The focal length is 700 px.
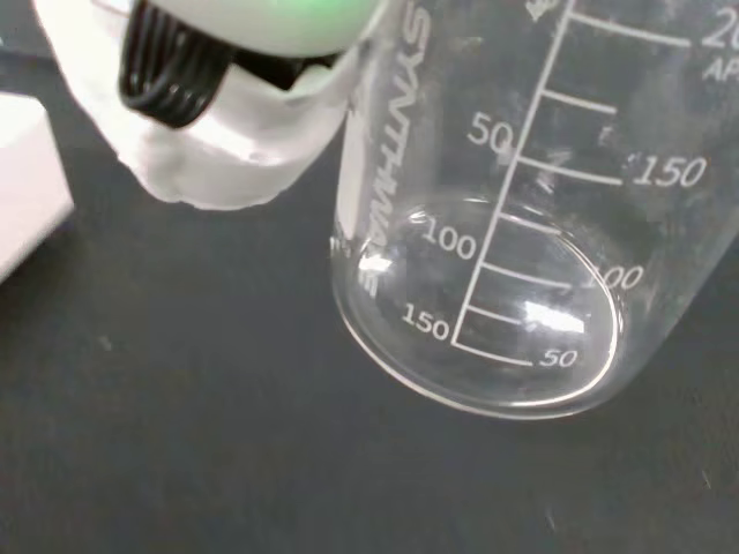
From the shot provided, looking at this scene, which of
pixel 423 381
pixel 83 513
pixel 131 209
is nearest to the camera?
pixel 83 513

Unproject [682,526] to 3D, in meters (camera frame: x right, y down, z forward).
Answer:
(0.096, 0.077, 0.221)

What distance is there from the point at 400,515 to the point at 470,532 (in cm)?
2.2

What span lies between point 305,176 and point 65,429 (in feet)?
0.575

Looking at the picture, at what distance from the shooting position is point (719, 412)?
25.7cm

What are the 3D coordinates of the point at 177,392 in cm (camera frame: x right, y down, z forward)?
(-6.8, 4.0, 24.6)

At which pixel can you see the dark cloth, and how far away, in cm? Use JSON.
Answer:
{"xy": [174, 439], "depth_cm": 23.2}

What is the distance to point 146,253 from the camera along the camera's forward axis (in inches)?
11.91

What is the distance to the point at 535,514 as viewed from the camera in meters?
0.221

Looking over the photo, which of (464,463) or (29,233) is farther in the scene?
(29,233)

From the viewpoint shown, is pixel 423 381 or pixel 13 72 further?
pixel 13 72

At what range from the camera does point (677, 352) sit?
0.917 feet

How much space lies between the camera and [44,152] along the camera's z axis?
28.3 centimetres

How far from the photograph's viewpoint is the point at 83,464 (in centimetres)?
22.2

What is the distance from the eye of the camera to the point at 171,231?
1.035ft

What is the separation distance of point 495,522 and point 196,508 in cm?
9.1

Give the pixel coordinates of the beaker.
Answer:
(508,266)

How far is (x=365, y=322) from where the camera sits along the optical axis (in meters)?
0.275

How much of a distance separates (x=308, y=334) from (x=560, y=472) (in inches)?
4.10
